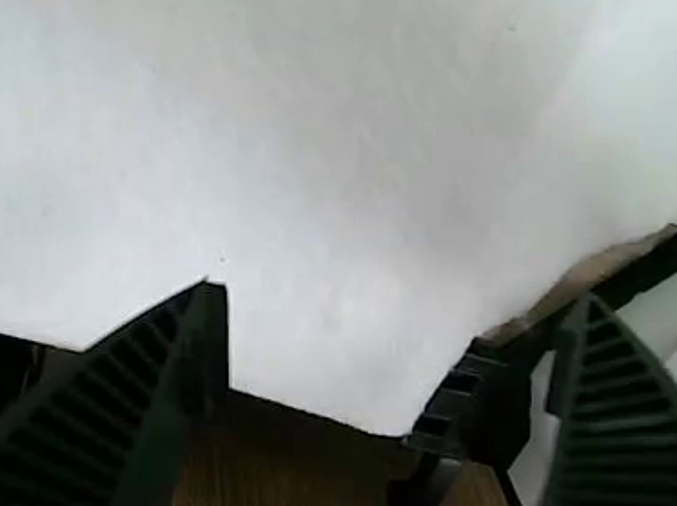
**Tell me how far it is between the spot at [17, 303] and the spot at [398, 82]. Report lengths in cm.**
10.9 cm

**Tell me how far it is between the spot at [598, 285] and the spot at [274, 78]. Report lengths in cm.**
11.2 cm

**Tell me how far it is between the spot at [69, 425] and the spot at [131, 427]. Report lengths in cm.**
0.7 cm

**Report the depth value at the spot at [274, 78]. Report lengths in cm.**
18.4 cm

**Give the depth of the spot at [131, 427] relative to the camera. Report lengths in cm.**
9.9 cm

